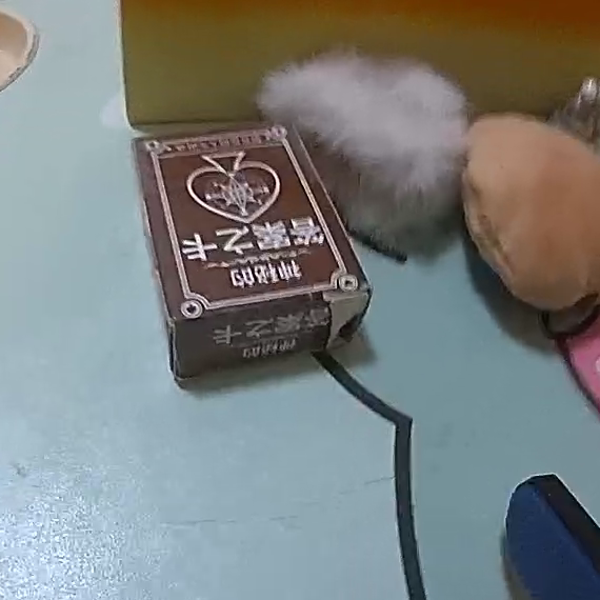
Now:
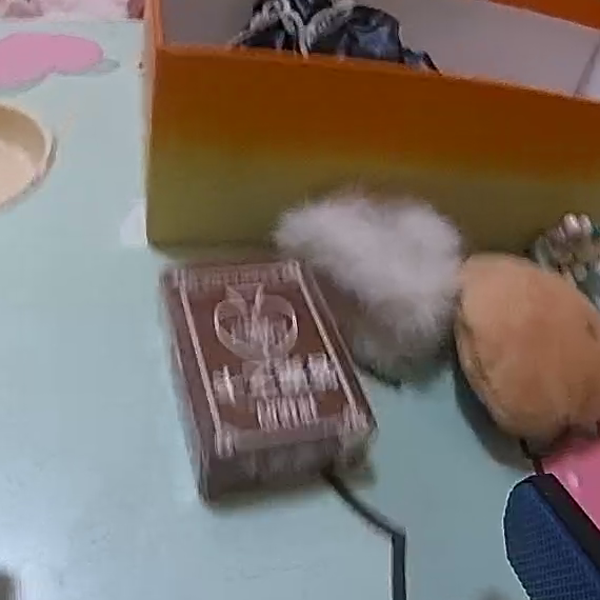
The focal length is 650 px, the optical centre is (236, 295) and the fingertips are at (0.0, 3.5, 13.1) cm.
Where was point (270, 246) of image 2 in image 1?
[255, 116]
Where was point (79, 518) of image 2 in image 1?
[44, 409]
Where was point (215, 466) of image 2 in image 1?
[183, 332]
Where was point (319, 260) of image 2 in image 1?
[306, 121]
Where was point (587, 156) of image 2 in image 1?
out of view
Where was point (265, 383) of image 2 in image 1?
[242, 247]
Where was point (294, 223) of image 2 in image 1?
[278, 85]
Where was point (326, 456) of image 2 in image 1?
[315, 326]
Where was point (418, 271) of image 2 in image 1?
[417, 129]
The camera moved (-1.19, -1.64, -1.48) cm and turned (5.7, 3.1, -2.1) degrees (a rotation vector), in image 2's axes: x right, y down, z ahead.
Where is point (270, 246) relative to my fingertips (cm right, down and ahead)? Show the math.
In image 1: (255, 116)
Lens distortion: small
With the camera's turn undone = (255, 116) rotated by (-5.7, -3.1, 2.1) degrees = (225, 184)
Disparity in y = 184 - 246 = -62 px
Pixels from centre = 184 - 295 = -111 px
Depth = (focal length * move down - pixels from centre * move ahead) / disparity = (650 * (-1.64) - (-111) * (-1.48)) / (-62) = (-1066 - 164.28) / (-62) = -1230.28 / (-62) = 19.8 cm
Right of the camera = (x - centre x) * depth / focal length = (270 - 236) * 19.8 / 650 = 1.0 cm
Down from the camera = (y - centre y) * depth / focal length = (246 - 295) * 19.8 / 650 = -1.5 cm
From the fingertips = (right, down, depth) - fingertips = (1.0, -1.5, 19.8) - (0.0, 3.5, 13.1) = (1.0, -5.0, 6.7) cm
Is that point where the fingertips would close? no
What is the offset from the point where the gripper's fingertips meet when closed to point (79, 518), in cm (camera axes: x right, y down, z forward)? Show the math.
In image 1: (44, 409)
Lens distortion: significant, but it mostly cancels in the depth
With the camera's turn undone = (44, 409) rotated by (-5.7, -3.1, 2.1) degrees = (-5, 472)
Disparity in x = -5 - 79 = -84 px
Pixels from centre = -5 - 236 = -241 px
Depth = (focal length * move right - pixels from centre * move ahead) / disparity = (650 * (-1.19) - (-241) * (-1.48)) / (-84) = (-773.5 - 356.68) / (-84) = -1130.18 / (-84) = 13.5 cm
Right of the camera ≈ -3.5 cm
Down from the camera ≈ 4.9 cm
From the fingertips = (right, down, depth) - fingertips = (-3.5, 4.9, 13.5) - (0.0, 3.5, 13.1) = (-3.5, 1.4, 0.4) cm
Is that point where the fingertips would close? maybe
